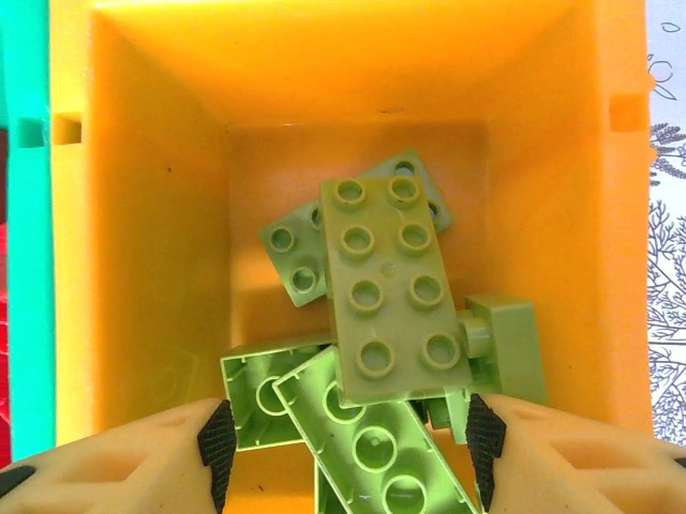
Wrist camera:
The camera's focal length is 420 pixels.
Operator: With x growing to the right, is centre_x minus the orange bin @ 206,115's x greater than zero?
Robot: yes
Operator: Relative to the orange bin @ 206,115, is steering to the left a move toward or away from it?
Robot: toward
